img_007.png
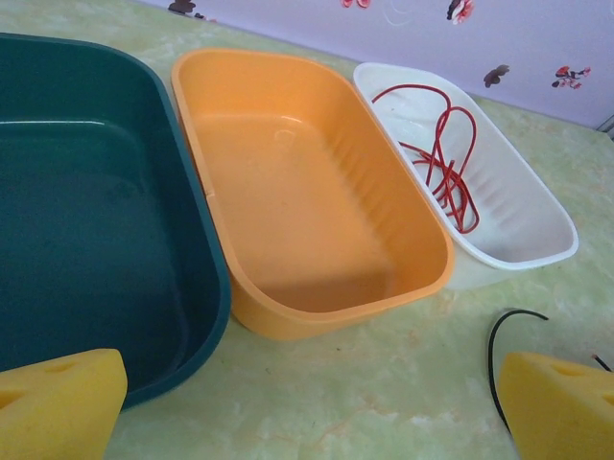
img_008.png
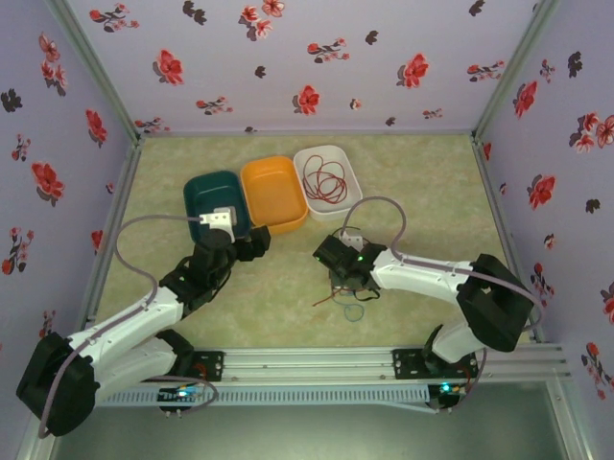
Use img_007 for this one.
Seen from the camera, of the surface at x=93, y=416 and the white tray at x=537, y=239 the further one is the white tray at x=537, y=239.
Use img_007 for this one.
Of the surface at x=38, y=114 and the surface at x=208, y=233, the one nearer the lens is the surface at x=208, y=233.
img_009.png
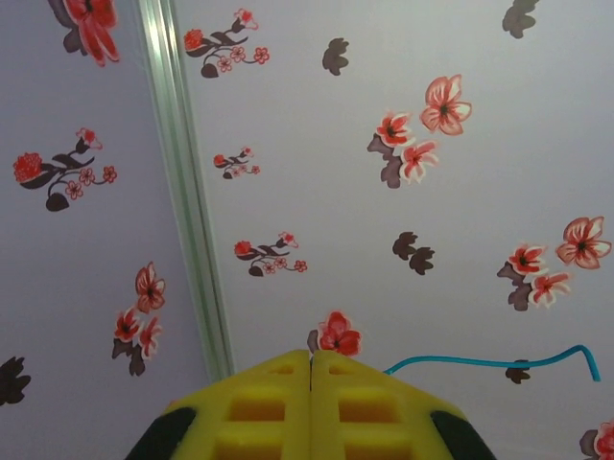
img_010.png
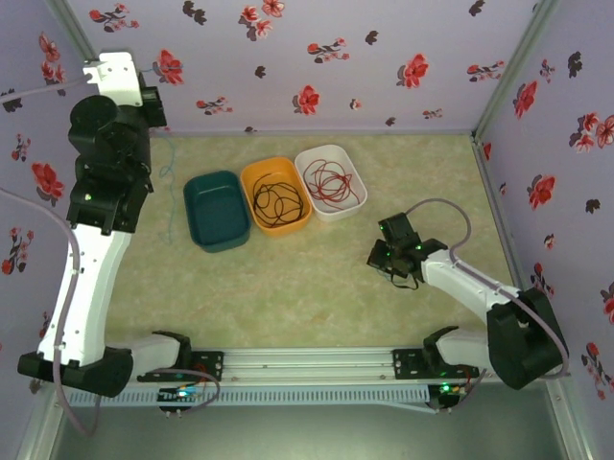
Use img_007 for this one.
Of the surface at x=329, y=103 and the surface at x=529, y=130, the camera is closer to the surface at x=329, y=103.
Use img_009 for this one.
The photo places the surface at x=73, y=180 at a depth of 38.7 cm.
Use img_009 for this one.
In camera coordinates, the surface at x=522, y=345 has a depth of 52.1 cm.
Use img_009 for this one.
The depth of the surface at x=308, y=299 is 58.5 cm.
